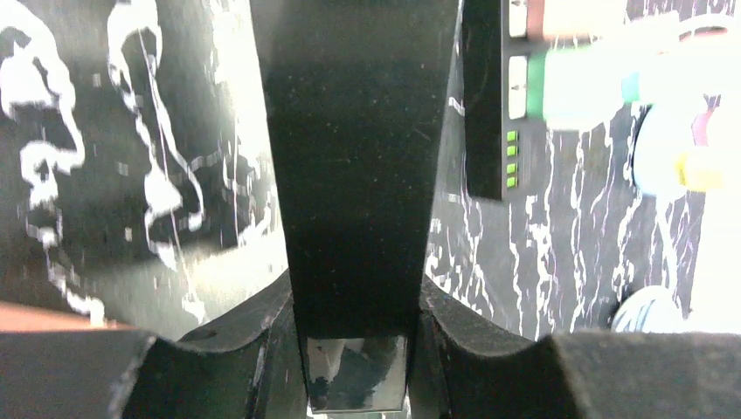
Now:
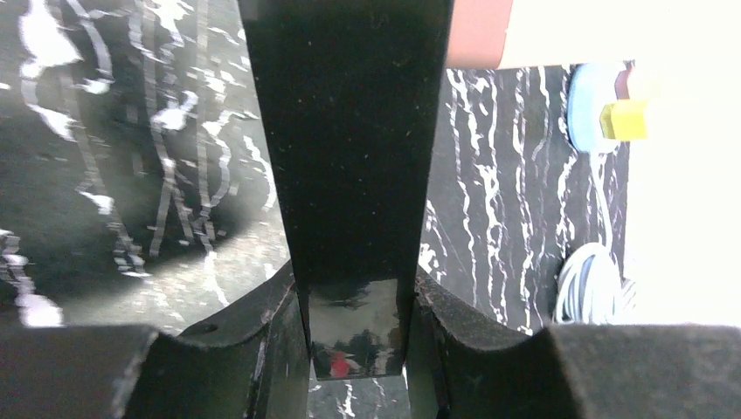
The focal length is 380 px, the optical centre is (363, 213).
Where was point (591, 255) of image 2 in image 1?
[650, 300]
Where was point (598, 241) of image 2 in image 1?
[660, 283]
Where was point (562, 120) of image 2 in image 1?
[627, 164]
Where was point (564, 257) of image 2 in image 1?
[619, 300]
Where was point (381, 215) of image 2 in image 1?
moved
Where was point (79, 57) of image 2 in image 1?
[181, 197]
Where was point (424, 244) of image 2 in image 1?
[471, 307]
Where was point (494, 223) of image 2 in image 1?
[544, 279]
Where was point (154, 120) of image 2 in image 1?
[237, 236]
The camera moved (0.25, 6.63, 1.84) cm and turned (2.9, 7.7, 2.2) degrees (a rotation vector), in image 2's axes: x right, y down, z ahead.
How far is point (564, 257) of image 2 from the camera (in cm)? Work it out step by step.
In image 1: (619, 300)
Lens distortion: small
Corrected for the turn = (619, 300) rotated by (-2.9, -7.7, -2.2) degrees = (556, 305)
Shift in y = 305 - 257 = 48 px
Pixels from centre = 305 - 213 = 92 px
Depth = (focal length * move down - pixels from centre * move ahead) / shift = (380 * 6.63 - 92 * 1.84) / 48 = (2519.4 - 169.28) / 48 = 2350.12 / 48 = 49.0 cm
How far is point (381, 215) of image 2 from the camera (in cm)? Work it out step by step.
In image 1: it moved, so can't triangulate
Depth by eye: about 8.1 cm
